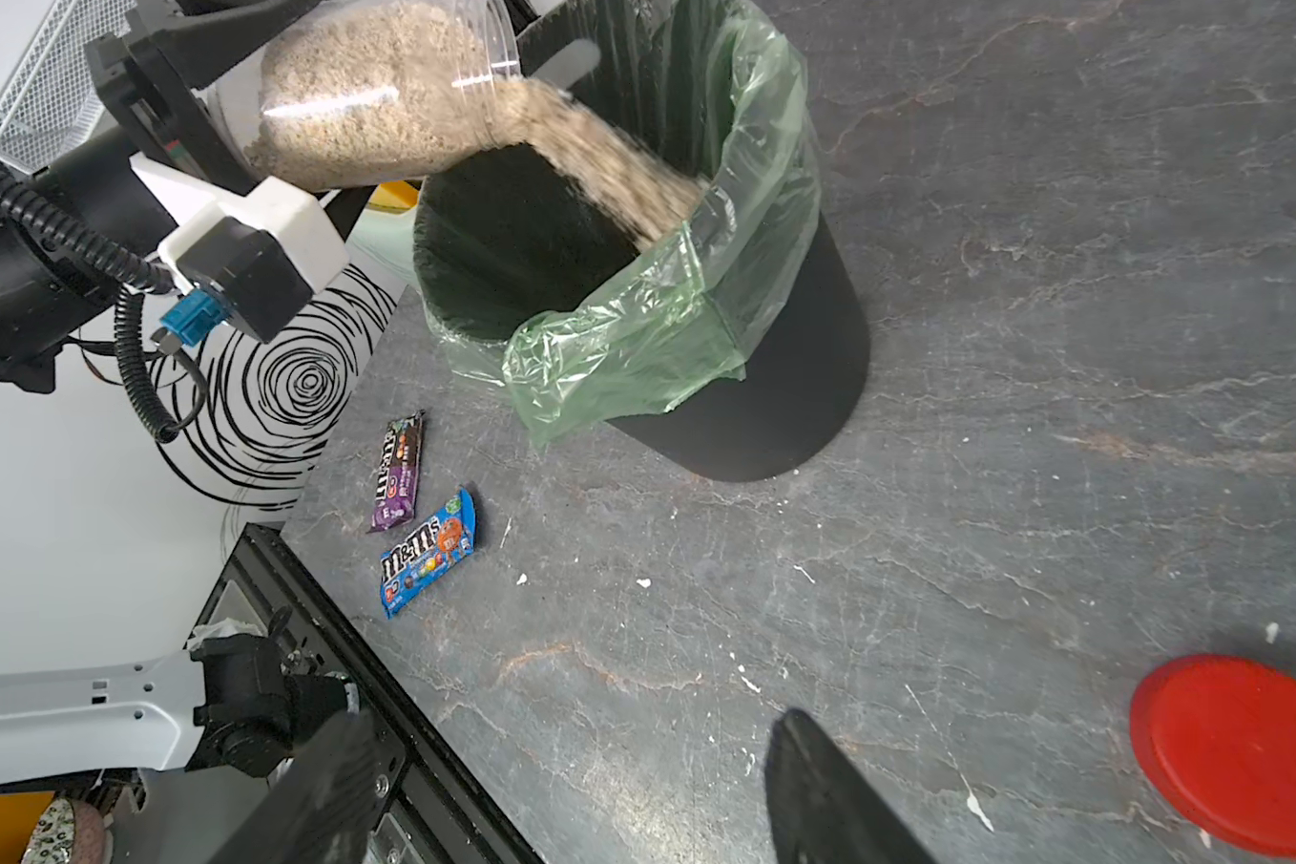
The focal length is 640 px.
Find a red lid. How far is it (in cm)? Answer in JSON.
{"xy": [1253, 754], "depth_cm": 25.9}
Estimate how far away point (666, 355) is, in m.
0.276
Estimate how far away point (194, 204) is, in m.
0.238
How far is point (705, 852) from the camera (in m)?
0.387
